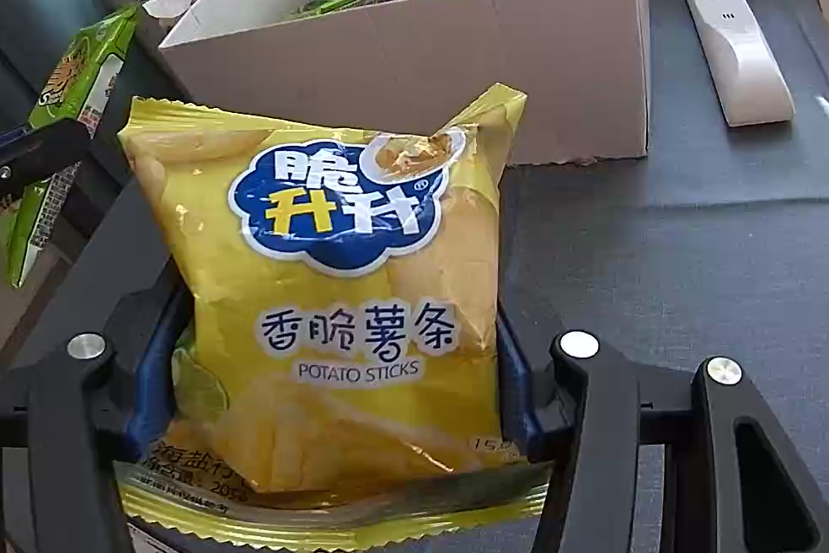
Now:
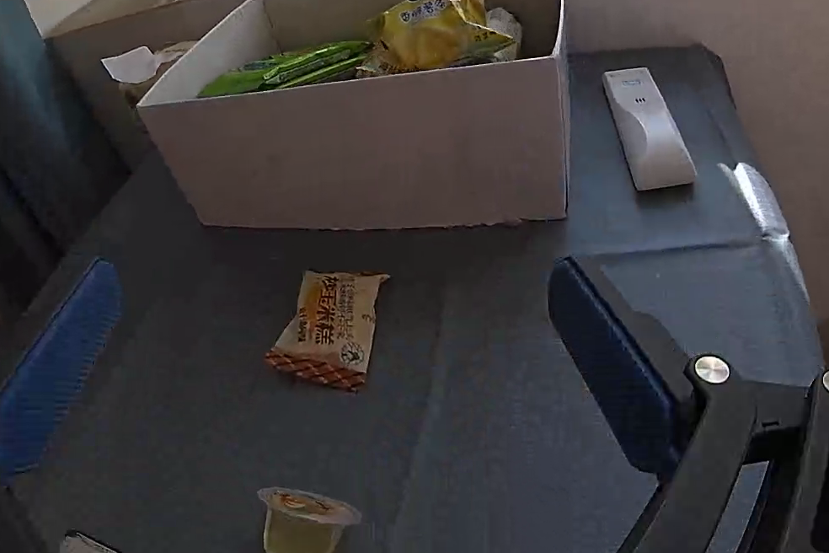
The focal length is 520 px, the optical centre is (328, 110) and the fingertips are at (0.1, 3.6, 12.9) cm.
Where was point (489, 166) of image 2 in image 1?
[560, 96]
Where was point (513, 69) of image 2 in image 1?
out of view
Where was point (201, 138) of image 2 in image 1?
[232, 74]
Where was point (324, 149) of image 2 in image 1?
[373, 82]
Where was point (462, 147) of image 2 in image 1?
[528, 74]
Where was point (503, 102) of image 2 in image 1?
[572, 18]
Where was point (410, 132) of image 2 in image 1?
[468, 59]
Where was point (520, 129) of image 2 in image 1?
[592, 51]
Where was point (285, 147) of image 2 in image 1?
[323, 79]
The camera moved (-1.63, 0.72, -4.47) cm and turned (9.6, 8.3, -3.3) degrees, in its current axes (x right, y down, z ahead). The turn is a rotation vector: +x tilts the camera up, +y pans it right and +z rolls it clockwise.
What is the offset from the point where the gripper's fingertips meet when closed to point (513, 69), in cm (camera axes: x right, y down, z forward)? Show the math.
In image 1: out of view, so can't triangulate
Depth ≈ 26.4 cm
Right of the camera ≈ 9.9 cm
Down from the camera ≈ -2.2 cm
From the fingertips = (right, down, depth) − fingertips = (9.9, -2.2, 26.4) − (0.1, 3.6, 12.9) = (9.8, -5.8, 13.5) cm
Between the fingers? no
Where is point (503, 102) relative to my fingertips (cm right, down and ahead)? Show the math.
In image 1: (572, 18)
Lens distortion: too large to triangulate
Depth ≈ 27.7 cm
Right of the camera ≈ 9.7 cm
Down from the camera ≈ -0.5 cm
From the fingertips = (right, down, depth) − fingertips = (9.7, -0.5, 27.7) − (0.1, 3.6, 12.9) = (9.6, -4.1, 14.8) cm
Between the fingers? no
